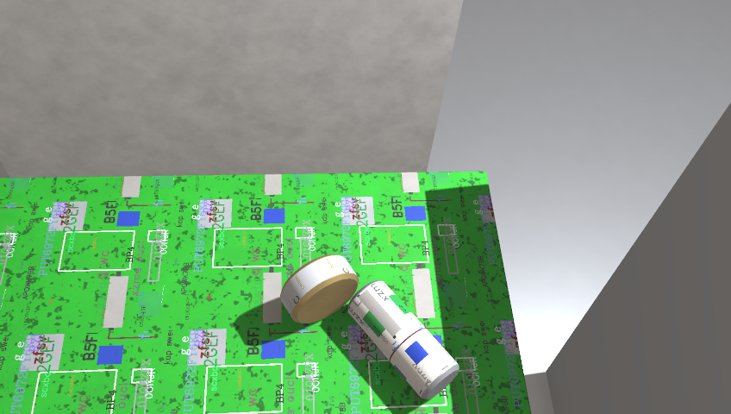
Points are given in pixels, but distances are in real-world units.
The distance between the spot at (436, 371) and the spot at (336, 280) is 141 mm.
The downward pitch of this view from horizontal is 56°.
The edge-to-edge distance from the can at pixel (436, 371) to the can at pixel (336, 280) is 7 mm.
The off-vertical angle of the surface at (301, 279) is 59°.
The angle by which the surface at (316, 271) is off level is 5°.
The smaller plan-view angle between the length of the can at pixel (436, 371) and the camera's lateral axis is 51°.
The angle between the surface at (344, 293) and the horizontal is 90°.
